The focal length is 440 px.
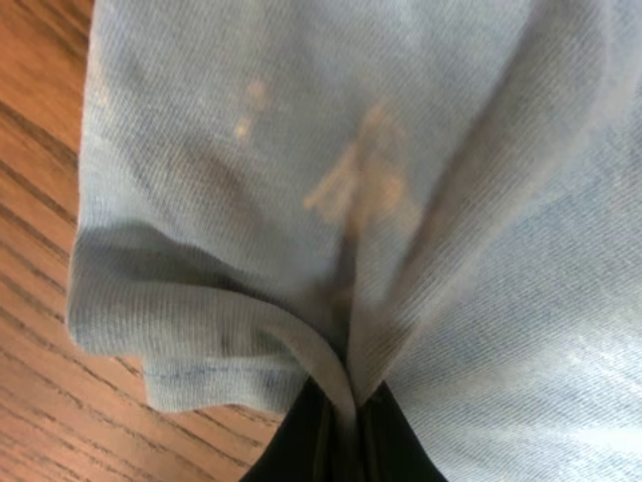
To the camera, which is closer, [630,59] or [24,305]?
[630,59]

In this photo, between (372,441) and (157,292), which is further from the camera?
(157,292)

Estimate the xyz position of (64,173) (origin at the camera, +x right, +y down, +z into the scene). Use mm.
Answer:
(-48, -13, 85)

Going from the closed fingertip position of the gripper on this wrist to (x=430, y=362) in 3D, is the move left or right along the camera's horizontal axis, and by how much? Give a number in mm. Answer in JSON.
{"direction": "right", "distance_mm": 19}

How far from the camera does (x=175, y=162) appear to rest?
8.0 cm

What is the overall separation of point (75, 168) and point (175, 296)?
0.03 metres

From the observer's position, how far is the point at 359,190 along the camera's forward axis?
0.271 ft

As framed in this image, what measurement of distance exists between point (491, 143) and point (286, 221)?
40 mm

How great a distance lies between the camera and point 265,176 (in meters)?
0.08

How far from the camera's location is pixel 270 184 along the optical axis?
0.269 ft

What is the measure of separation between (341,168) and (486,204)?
2.8 cm

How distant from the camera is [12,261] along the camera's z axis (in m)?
0.09

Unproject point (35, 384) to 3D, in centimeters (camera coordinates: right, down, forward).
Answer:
(-6.4, 3.2, 10.0)

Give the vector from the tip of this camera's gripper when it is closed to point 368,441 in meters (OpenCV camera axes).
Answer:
(0.003, -0.003, -0.029)

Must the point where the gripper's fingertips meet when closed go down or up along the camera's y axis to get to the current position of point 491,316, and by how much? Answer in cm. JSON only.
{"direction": "up", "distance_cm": 1.8}

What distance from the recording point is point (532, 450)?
0.10 meters

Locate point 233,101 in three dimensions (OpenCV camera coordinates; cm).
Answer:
(-1.5, -2.4, 7.7)

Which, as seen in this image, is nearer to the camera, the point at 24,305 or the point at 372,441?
the point at 372,441

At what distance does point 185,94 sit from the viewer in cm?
7.6

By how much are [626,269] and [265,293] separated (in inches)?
2.90

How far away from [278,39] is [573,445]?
10.8 cm

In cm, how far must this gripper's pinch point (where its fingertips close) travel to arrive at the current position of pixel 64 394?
6.3

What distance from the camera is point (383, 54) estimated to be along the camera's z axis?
0.243 feet

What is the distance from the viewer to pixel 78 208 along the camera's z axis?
0.09 m
